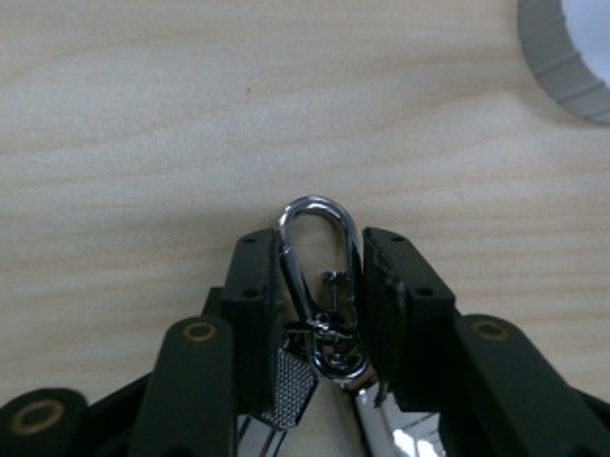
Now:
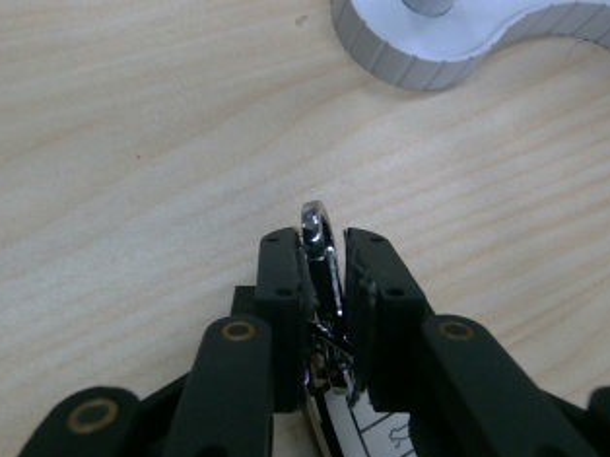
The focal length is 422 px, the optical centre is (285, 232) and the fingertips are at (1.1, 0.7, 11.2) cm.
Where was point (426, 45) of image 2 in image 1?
out of view
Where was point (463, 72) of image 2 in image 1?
out of view
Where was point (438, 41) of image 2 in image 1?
out of view
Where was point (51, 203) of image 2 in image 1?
[143, 111]
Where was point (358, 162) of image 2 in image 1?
[479, 176]
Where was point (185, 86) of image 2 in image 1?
[325, 21]
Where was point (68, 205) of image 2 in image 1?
[161, 119]
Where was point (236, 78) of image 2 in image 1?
[383, 33]
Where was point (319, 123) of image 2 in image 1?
[455, 118]
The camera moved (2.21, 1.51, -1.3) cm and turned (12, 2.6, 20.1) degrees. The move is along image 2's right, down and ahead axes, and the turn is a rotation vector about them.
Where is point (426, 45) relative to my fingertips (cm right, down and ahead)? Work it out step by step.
Match in image 1: out of view, so can't triangulate
Depth by eye: about 13.6 cm
Right of the camera = (x - centre x) * depth / focal length = (426 - 285) * 13.6 / 422 = 4.5 cm
Down from the camera = (y - centre y) * depth / focal length = (45 - 232) * 13.6 / 422 = -6.0 cm
From the fingertips = (right, down, depth) - fingertips = (4.5, -6.0, 13.6) - (1.1, 0.7, 11.2) = (3.4, -6.7, 2.4) cm
Between the fingers? no
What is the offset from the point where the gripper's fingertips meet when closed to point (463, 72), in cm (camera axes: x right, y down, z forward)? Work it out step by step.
Match in image 1: out of view, so can't triangulate
Depth by eye: about 14.4 cm
Right of the camera = (x - centre x) * depth / focal length = (463 - 285) * 14.4 / 422 = 6.1 cm
Down from the camera = (y - centre y) * depth / focal length = (72 - 232) * 14.4 / 422 = -5.5 cm
From the fingertips = (right, down, depth) - fingertips = (6.1, -5.5, 14.4) - (1.1, 0.7, 11.2) = (5.0, -6.2, 3.2) cm
Between the fingers? no
